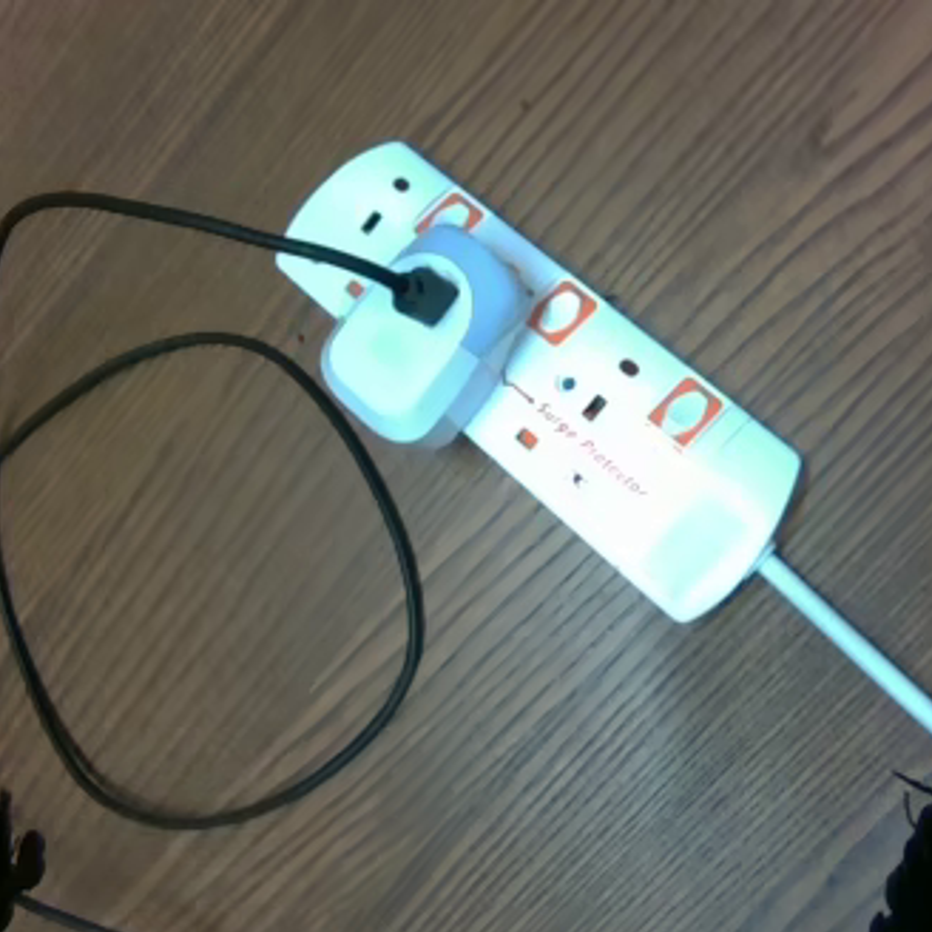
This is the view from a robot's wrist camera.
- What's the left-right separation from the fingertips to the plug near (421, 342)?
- left by 1.4 cm
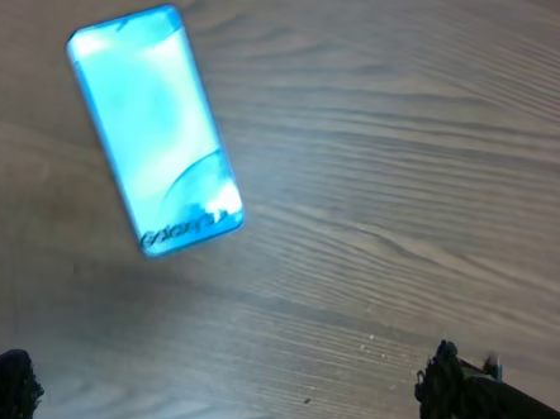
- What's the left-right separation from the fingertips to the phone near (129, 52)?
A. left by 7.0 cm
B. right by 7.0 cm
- A. left by 7.0 cm
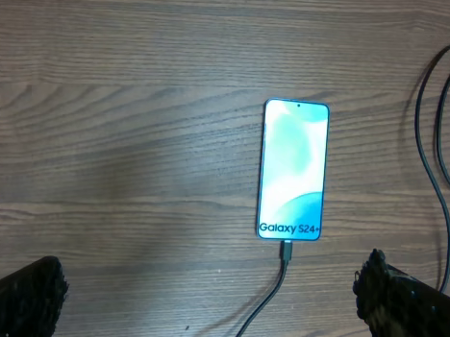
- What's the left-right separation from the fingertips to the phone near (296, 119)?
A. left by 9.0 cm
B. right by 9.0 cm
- B. right by 9.0 cm
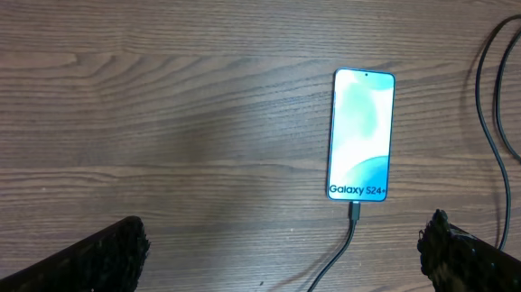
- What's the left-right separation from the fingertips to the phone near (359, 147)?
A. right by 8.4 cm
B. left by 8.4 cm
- A. right by 8.4 cm
